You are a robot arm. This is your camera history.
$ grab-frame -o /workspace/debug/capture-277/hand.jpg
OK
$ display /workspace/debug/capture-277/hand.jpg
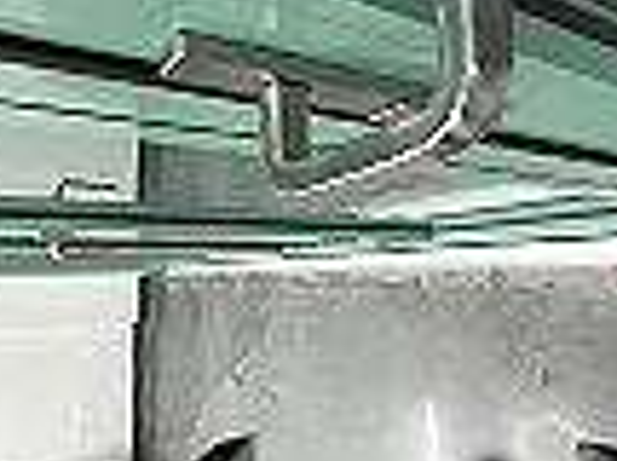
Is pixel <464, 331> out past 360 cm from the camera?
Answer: No.
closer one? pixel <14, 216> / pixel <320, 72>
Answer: Measured from the camera, the closer of pixel <14, 216> and pixel <320, 72> is pixel <320, 72>.
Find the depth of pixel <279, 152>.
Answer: The distance from the camera to pixel <279, 152> is 23.5 cm.
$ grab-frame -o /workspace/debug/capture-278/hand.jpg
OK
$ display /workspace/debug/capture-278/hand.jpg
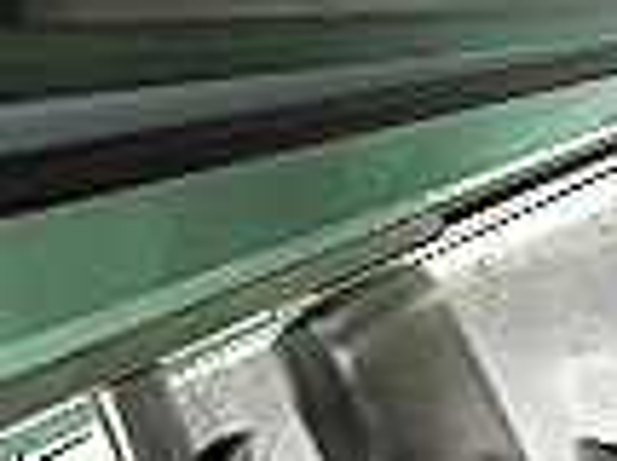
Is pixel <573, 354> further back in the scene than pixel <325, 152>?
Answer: Yes.
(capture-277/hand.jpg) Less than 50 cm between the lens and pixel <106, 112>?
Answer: Yes.
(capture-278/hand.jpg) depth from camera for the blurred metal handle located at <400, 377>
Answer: The camera sees the blurred metal handle located at <400, 377> at a depth of 12.7 cm.
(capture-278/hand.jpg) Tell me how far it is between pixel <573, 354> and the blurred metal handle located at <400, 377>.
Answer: The straight-line distance between pixel <573, 354> and the blurred metal handle located at <400, 377> is 129.8 cm.
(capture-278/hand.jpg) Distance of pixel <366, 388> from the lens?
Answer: The distance between the camera and pixel <366, 388> comes out to 12.3 cm.
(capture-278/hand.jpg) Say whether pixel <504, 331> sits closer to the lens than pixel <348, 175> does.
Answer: No.
